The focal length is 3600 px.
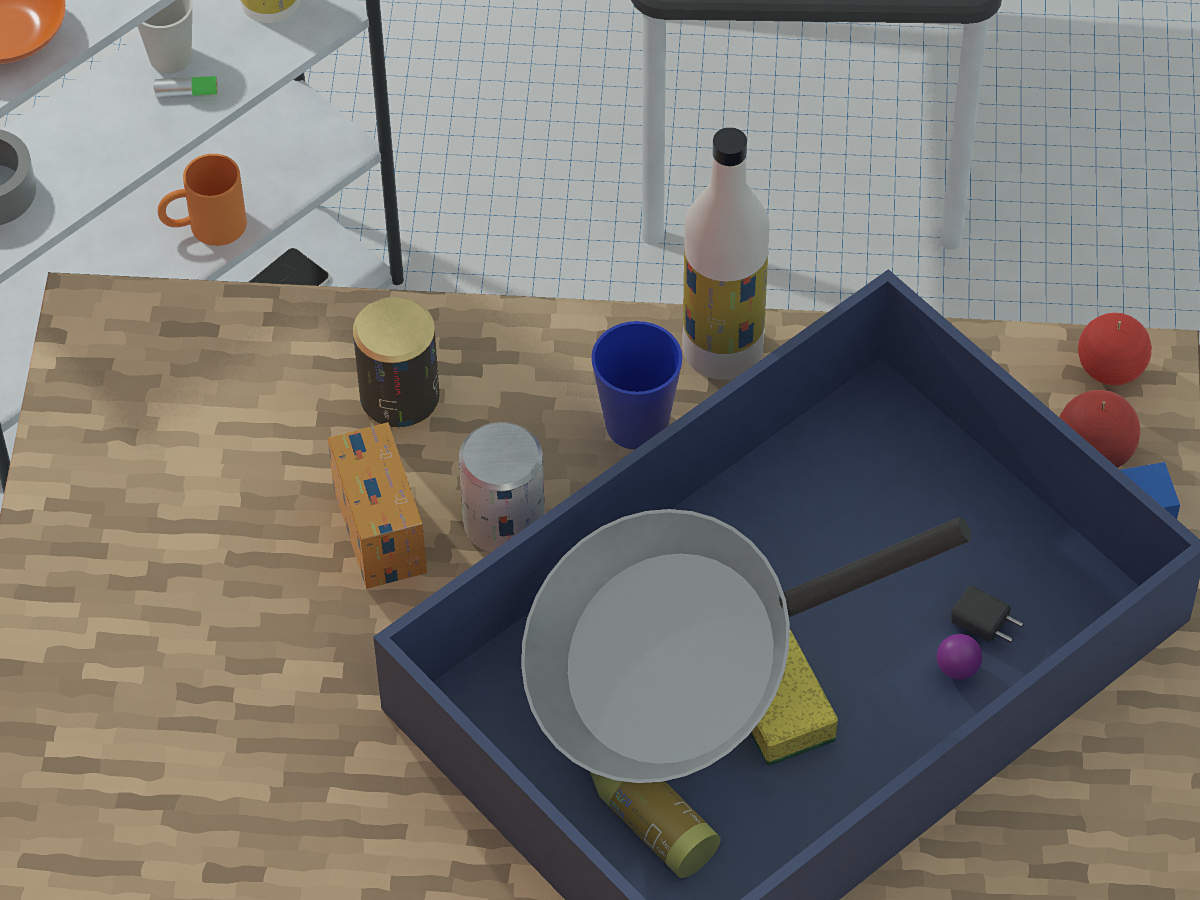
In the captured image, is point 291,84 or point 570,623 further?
point 291,84

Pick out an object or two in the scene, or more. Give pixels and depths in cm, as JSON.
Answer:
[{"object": "charger", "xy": [982, 614], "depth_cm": 317.6}]

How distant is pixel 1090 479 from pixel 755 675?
0.37m

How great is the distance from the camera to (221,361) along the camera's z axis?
132.74 inches

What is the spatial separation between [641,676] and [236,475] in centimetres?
46.1

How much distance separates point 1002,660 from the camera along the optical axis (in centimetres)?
317.4

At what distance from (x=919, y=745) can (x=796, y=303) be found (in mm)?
1481

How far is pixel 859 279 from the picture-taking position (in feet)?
14.96

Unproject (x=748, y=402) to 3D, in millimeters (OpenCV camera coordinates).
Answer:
(133, -43, 3234)

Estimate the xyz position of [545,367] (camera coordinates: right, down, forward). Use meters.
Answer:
(-0.051, -0.077, 3.365)

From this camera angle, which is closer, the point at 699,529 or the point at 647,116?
the point at 699,529

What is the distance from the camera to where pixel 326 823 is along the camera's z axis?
3089 mm

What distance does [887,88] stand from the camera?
4740 mm

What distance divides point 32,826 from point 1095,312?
1.88m

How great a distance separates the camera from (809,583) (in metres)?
3.00

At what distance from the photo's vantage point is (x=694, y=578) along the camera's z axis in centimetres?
309.1

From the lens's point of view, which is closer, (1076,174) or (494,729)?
(494,729)

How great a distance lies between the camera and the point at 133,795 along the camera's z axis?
310.6cm
